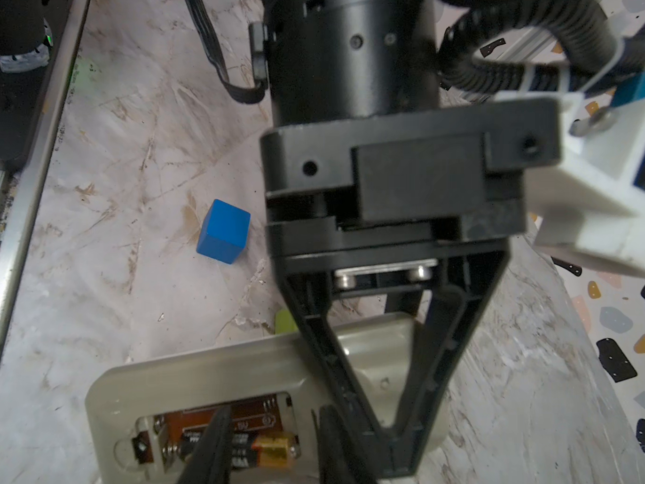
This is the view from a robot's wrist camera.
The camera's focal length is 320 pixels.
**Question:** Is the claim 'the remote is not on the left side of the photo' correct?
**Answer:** No

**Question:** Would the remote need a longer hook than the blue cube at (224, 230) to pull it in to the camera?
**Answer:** No

